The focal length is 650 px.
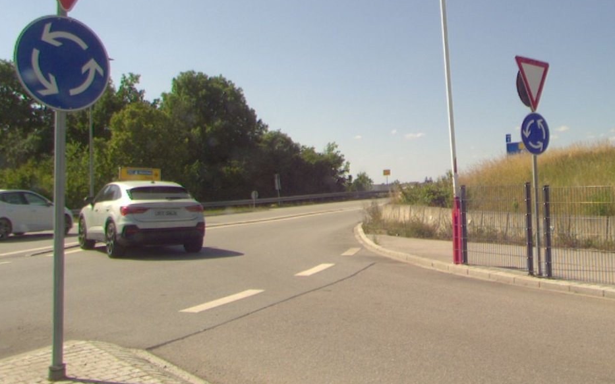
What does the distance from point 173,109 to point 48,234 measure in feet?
137

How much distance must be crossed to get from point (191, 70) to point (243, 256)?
190 ft

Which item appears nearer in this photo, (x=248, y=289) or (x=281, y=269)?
(x=248, y=289)

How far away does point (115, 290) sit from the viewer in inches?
377

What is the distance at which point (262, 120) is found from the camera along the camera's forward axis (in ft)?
239

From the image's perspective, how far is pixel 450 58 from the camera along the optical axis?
35.5 feet

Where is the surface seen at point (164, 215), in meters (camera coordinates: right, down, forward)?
(-2.79, 0.45, 13.80)

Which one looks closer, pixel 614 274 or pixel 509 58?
pixel 509 58

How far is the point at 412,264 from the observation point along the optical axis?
454 inches

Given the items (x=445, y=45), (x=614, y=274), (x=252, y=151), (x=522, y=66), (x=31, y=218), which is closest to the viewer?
(x=522, y=66)

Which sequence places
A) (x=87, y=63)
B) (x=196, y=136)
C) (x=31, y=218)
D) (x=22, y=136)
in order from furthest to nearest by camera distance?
(x=196, y=136) > (x=22, y=136) > (x=31, y=218) > (x=87, y=63)

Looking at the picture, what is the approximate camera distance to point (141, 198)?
1388 centimetres

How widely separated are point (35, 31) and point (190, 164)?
5905 centimetres

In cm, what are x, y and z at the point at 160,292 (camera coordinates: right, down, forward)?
(-189, 128, 916)

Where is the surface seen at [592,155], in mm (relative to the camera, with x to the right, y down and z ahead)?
(11078, -1375, 23729)

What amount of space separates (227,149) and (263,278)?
5705 cm

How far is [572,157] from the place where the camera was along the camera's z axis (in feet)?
84.9

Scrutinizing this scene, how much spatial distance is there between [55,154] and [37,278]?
177 ft

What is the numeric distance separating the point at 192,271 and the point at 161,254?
3380 millimetres

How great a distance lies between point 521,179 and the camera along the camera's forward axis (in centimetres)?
2303

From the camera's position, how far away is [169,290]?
9.37 m

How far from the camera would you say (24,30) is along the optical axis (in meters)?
4.35

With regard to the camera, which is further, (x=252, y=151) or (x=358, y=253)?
(x=252, y=151)
